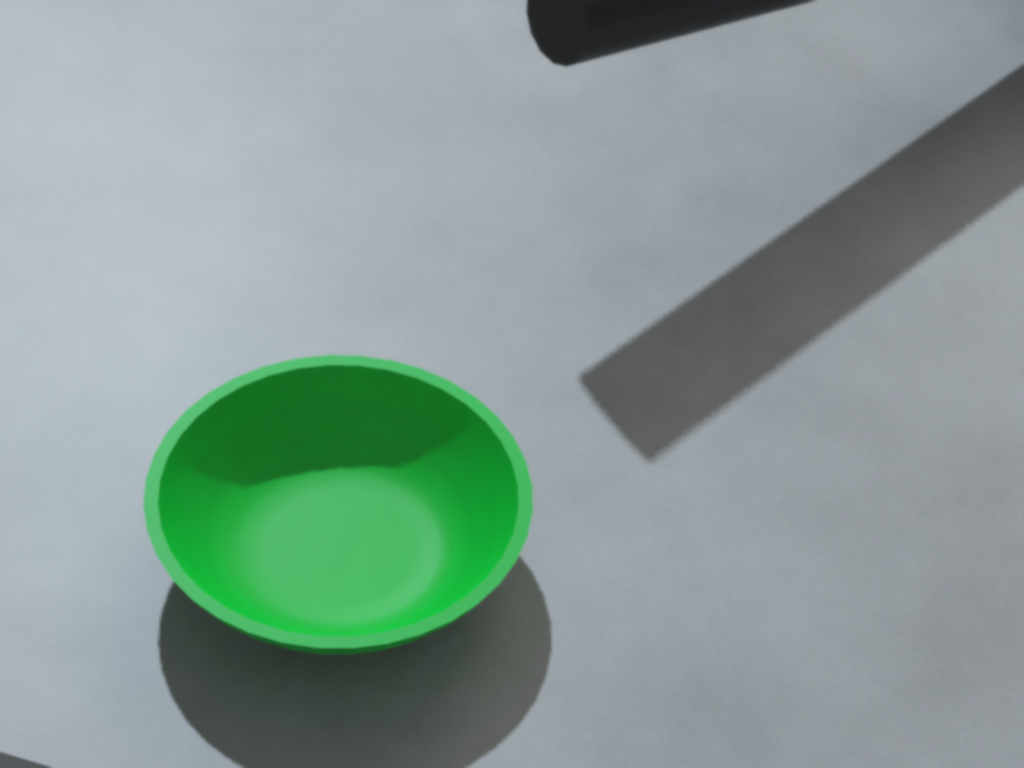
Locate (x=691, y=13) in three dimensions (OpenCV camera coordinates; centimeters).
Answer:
(4.1, -8.4, 65.0)

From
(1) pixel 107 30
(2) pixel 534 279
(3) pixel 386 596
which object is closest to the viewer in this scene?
(3) pixel 386 596

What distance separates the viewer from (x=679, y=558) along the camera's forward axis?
24.35 inches

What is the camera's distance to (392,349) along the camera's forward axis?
65.8 centimetres

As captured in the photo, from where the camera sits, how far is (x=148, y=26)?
73.3cm

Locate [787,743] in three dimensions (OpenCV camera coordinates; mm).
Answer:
(56, 73, 586)

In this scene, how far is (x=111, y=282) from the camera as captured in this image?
2.194 feet

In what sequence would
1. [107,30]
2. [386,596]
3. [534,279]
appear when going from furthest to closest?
[107,30], [534,279], [386,596]

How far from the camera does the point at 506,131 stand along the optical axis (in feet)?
2.332

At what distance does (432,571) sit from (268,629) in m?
0.047

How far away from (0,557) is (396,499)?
0.085 meters

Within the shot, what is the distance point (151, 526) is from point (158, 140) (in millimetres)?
143

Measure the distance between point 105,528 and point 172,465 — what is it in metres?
0.024

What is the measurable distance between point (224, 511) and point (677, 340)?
0.385 ft

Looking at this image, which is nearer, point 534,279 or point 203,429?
point 203,429

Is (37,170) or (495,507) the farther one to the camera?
(37,170)

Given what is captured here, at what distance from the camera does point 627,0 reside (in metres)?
0.638

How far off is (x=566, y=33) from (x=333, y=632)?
0.145 m

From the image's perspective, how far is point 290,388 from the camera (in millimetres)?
625

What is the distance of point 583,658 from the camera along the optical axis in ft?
1.964

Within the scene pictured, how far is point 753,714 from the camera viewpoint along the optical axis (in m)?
0.590

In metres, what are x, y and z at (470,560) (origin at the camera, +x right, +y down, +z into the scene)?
(-0.009, 0.037, 0.605)
